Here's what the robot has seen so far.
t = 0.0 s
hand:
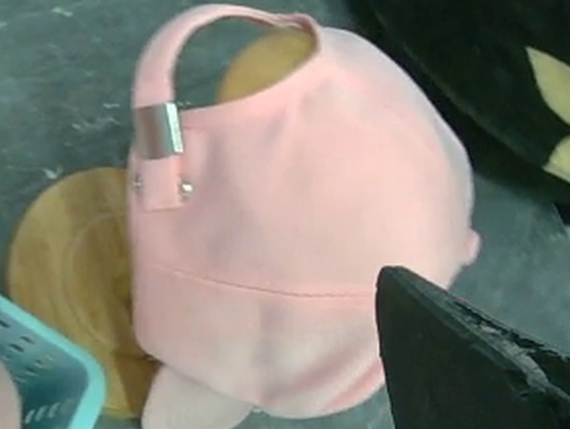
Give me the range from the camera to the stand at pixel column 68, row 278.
43.2 cm.
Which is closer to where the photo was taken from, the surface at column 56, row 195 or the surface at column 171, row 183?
The surface at column 171, row 183.
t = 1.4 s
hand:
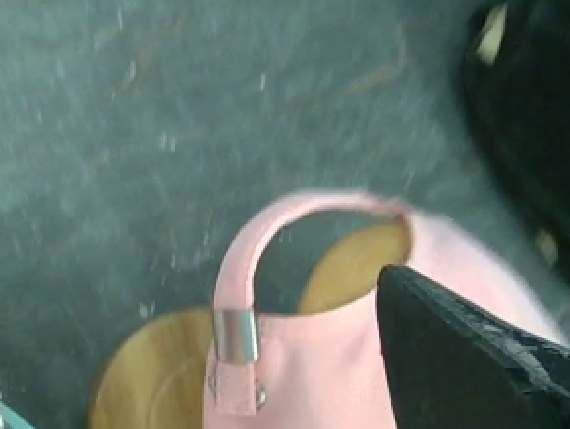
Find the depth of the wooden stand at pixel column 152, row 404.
44.5 cm.
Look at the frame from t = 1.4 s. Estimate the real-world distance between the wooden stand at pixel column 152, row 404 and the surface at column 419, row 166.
32.7 cm.
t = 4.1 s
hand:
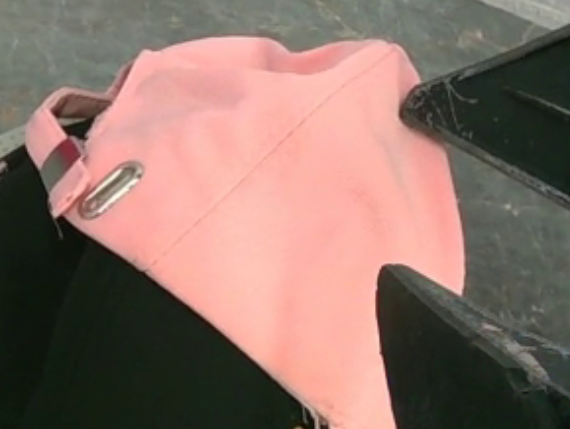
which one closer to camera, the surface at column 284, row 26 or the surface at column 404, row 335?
The surface at column 404, row 335.
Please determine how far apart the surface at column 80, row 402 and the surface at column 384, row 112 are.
14.0 cm.
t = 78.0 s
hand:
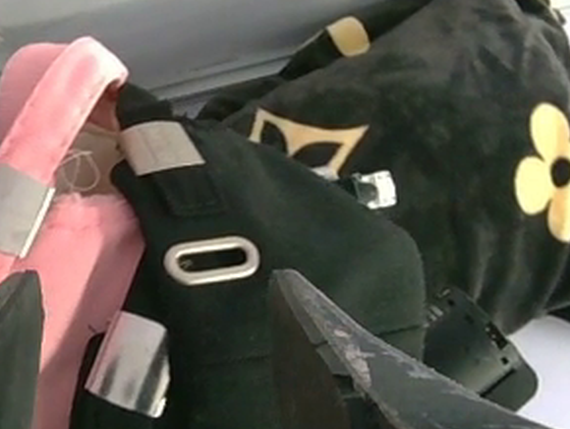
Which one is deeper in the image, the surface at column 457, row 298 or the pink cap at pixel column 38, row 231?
The surface at column 457, row 298.
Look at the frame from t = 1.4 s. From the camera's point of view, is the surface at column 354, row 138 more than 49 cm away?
Yes.
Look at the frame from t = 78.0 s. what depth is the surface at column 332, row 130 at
67.6 cm.
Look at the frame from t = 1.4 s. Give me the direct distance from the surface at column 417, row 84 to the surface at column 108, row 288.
36.0 cm.
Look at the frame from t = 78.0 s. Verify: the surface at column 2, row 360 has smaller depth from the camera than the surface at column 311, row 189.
Yes.
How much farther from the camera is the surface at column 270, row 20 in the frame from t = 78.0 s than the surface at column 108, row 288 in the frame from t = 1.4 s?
33.4 cm.
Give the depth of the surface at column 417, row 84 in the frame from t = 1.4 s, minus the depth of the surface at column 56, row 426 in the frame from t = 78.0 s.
51.8 cm.
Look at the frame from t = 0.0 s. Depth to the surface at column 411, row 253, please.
30.1 cm.
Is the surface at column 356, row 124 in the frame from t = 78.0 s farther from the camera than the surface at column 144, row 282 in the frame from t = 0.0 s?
Yes.
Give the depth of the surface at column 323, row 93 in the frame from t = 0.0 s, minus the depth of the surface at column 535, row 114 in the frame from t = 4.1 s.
5.0 cm.
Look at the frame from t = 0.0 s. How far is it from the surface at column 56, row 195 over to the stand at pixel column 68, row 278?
5.4 cm.
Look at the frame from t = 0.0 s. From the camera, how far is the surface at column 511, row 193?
77.1 cm.
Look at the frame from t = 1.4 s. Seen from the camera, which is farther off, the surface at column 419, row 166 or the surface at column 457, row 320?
The surface at column 419, row 166.
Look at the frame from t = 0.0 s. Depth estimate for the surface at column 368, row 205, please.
29.3 cm.
